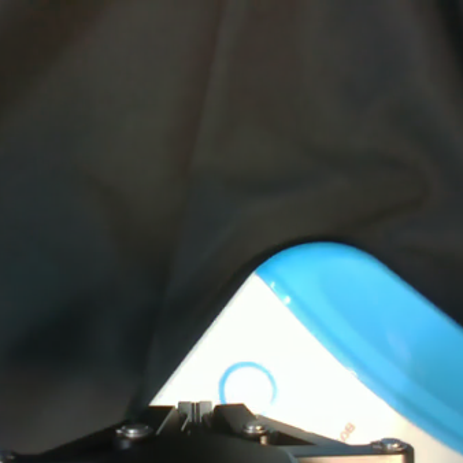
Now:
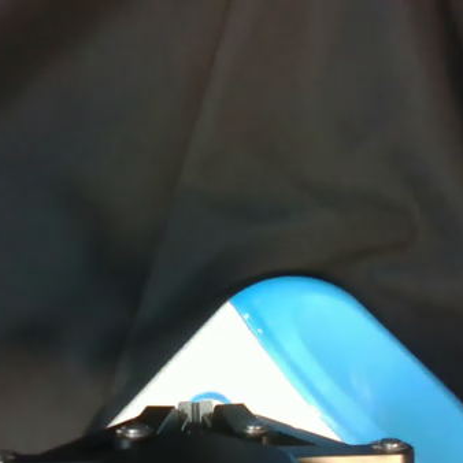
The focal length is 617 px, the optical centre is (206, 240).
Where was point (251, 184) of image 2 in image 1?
[263, 157]
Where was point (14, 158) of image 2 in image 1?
[31, 154]
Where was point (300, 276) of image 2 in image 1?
[321, 241]
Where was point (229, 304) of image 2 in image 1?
[254, 275]
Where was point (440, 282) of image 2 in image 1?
[457, 235]
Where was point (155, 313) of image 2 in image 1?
[182, 292]
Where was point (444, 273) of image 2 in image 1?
[460, 226]
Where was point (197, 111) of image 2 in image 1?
[204, 92]
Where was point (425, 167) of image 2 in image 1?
[431, 125]
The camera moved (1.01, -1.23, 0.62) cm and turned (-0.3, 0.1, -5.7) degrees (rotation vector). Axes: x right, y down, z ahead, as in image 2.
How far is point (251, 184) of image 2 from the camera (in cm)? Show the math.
Match in image 1: (263, 157)
Lens distortion: small
Corrected for the turn = (263, 157) rotated by (0.3, -0.1, 5.7) degrees = (270, 160)
Parallax in y = 160 - 184 = -24 px
Pixels from centre = 160 - 240 = -80 px
Depth = (focal length * move down - pixels from centre * move ahead) / parallax = (617 * (-1.23) - (-80) * 0.62) / (-24) = (-758.91 - (-49.6)) / (-24) = -709.31 / (-24) = 29.6 cm
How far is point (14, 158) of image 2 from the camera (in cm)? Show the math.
Match in image 1: (31, 154)
Lens distortion: small
Corrected for the turn = (31, 154) rotated by (0.3, -0.1, 5.7) degrees = (39, 134)
Parallax in x = 39 - 14 = 25 px
Pixels from centre = 39 - 206 = -167 px
Depth = (focal length * move right - pixels from centre * move ahead) / parallax = (617 * 1.01 - (-167) * 0.62) / 25 = (623.17 - (-103.54)) / 25 = 726.71 / 25 = 29.1 cm
